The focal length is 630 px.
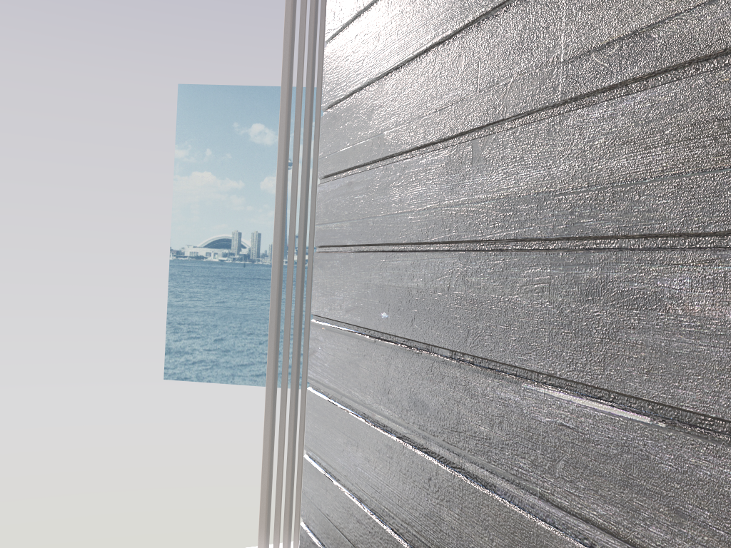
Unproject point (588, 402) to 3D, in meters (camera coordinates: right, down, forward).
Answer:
(0.19, 0.11, 0.54)

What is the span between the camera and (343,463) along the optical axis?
1003mm

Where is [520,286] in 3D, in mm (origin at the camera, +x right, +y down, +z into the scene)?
(152, 12, 625)

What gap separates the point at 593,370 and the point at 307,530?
78cm

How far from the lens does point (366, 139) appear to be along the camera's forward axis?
38.5 inches

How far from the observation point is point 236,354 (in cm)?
3111

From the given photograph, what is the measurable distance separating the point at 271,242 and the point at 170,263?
5238 mm

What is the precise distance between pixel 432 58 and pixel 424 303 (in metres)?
0.31

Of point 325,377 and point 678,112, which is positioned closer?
point 678,112

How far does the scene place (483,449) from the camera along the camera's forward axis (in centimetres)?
67

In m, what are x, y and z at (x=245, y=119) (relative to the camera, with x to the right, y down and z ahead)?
(-5.90, -7.58, 31.05)

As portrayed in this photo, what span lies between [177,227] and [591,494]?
32408mm

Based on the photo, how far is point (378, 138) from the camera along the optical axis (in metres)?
0.94

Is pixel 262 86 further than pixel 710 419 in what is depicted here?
Yes

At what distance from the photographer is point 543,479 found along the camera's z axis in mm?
581

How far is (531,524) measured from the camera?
1.95 feet

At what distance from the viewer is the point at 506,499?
637 mm

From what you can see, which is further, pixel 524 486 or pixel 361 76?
pixel 361 76

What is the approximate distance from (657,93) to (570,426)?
28 cm

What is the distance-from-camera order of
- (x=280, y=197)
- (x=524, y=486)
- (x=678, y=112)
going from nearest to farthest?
(x=678, y=112)
(x=524, y=486)
(x=280, y=197)

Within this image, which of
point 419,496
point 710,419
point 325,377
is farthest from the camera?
point 325,377

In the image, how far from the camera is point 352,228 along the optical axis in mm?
1014

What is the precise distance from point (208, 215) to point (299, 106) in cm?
3066
